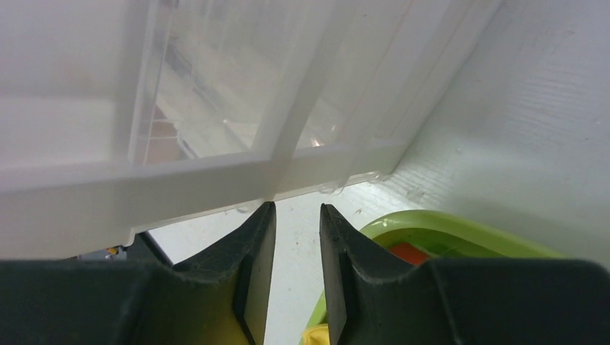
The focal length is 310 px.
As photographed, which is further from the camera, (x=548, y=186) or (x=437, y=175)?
(x=437, y=175)

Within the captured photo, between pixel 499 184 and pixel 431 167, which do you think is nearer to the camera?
pixel 499 184

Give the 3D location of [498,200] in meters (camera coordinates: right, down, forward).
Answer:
(0.128, 0.018, 0.203)

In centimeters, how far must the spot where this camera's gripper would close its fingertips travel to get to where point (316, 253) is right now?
18.2

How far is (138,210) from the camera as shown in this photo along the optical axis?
0.320ft

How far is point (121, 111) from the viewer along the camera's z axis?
0.076 meters

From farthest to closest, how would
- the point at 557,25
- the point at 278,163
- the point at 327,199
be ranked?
the point at 327,199
the point at 557,25
the point at 278,163

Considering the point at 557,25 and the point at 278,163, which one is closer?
the point at 278,163

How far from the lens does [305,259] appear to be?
0.330m

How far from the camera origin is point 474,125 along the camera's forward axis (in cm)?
20.8

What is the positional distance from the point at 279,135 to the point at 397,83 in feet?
0.281

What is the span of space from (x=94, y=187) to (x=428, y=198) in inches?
8.44

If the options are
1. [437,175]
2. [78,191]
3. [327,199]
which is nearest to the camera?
[78,191]

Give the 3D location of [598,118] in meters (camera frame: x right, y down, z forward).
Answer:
(0.160, -0.029, 0.167)

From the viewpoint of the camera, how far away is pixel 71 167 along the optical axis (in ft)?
0.250

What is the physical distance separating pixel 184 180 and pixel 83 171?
0.029m

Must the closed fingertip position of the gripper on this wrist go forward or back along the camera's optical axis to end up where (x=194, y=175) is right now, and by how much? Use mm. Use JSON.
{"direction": "back", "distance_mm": 46}

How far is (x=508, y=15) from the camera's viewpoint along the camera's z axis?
188mm

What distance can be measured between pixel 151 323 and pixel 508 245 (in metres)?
0.144

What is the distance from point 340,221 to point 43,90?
94mm

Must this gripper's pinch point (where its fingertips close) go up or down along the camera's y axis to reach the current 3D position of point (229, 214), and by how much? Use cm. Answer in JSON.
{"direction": "down", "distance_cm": 3.8}

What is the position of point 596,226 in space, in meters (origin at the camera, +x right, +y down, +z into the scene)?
(0.164, 0.031, 0.172)

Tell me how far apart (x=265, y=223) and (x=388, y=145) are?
0.411ft

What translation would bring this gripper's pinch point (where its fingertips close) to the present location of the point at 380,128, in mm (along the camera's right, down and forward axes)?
(50, -45, 40)

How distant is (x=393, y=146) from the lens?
0.217 meters

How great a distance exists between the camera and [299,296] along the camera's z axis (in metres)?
0.343

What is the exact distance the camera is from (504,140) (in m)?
0.197
